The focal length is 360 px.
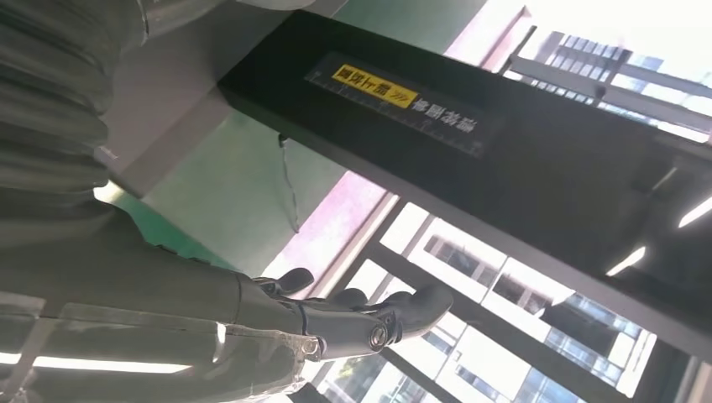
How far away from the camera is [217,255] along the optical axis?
0.567m
